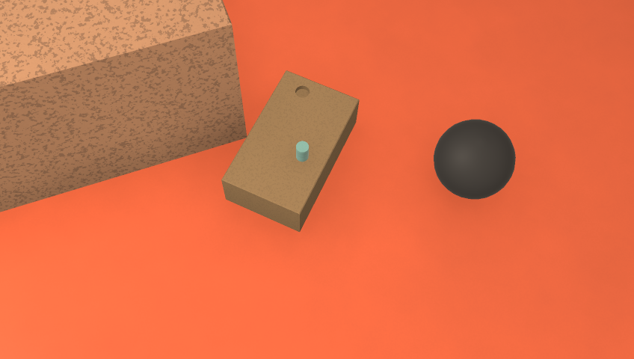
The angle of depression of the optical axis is 64 deg.
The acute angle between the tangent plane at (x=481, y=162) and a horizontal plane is 34 deg.
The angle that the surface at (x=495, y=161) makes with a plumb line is 55 deg.
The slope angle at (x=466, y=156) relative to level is 35 deg.
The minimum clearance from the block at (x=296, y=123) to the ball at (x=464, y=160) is 2 in.
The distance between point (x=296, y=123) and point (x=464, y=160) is 4 in.
